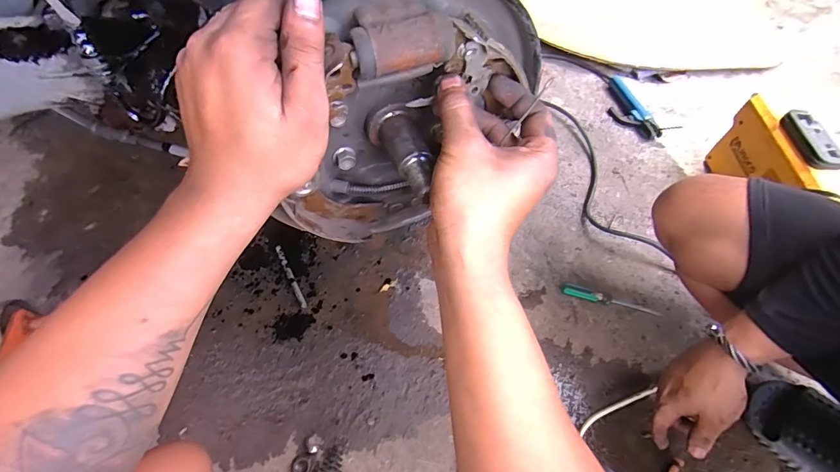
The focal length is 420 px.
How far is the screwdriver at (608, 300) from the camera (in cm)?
78.2
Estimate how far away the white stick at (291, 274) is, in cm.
78.9
